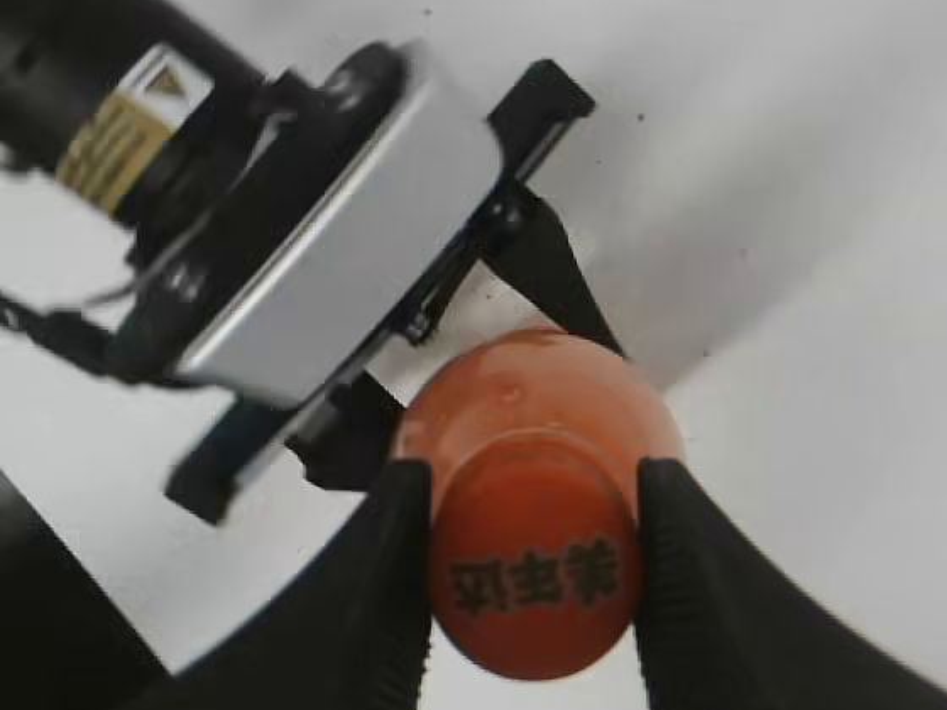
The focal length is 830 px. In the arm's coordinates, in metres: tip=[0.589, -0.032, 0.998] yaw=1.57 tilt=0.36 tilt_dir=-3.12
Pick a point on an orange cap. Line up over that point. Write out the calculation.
Orange cap: pixel (533, 568)
Going straight down, the gripper lands at: (536, 526)
Gap right in the image ~ -0.001 m
Gap up in the image ~ 0.000 m
Image right, in the arm's axes = (cos(yaw), sin(yaw)) = (cos(1.57), sin(1.57)) = (0.001, 1.000)
Image up, in the arm's axes = (-sin(yaw), cos(yaw)) = (-1.000, 0.001)
Move = gap right * image right + gap up * image up = -0.001 * (0.001, 1.000) + 0.000 * (-1.000, 0.001) = (0.000, -0.001) m
Target = tip + move = (0.589, -0.032) + (0.000, -0.001) = (0.589, -0.033) m
Length of the move = sqrt(0.000**2 + (-0.001)**2) = 0.001 m
Lined up before the move (within 0.02 m)? 0.001 < 0.02, so yes
